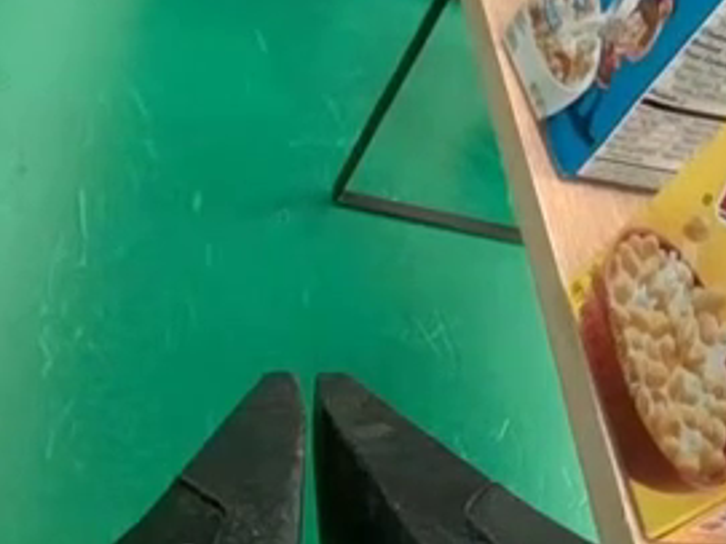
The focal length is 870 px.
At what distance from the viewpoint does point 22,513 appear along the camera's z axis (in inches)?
11.49

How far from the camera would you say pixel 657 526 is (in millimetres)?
205

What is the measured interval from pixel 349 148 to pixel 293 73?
62 millimetres

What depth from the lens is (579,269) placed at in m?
0.257

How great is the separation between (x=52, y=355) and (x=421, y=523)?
294 millimetres

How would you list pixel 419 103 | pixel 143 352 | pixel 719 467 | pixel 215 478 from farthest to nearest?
pixel 419 103, pixel 143 352, pixel 719 467, pixel 215 478

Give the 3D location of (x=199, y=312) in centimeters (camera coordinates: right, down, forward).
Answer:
(-7.2, 1.7, 37.5)

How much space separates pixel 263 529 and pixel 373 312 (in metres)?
0.351

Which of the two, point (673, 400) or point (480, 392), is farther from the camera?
point (480, 392)

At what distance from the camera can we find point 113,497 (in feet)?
1.016

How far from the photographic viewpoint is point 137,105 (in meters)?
0.440

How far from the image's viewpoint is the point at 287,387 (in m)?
0.101

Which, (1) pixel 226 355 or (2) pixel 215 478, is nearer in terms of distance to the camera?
(2) pixel 215 478

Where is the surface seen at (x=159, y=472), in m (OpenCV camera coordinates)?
(-0.078, 0.076, 0.322)

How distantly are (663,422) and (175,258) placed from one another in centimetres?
24.2

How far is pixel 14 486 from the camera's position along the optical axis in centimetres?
29.6

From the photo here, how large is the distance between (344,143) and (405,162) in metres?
0.037

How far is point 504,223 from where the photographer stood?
495 millimetres

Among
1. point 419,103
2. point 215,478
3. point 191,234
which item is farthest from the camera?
point 419,103

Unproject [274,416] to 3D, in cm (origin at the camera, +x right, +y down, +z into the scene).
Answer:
(-0.9, 1.5, 9.0)

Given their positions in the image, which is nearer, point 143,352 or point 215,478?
point 215,478

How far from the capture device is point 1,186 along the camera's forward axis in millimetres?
374

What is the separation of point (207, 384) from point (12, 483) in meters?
0.089
